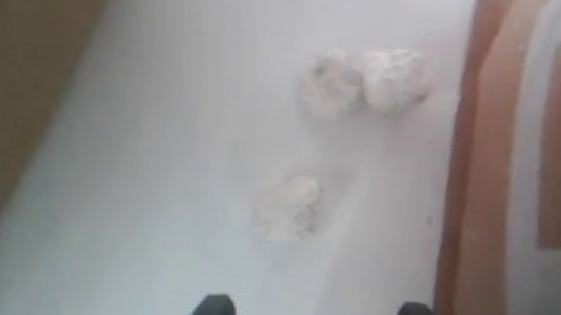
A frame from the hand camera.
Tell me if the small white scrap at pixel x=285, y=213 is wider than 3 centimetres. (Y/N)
N
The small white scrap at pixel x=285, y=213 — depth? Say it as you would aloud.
sixteen centimetres
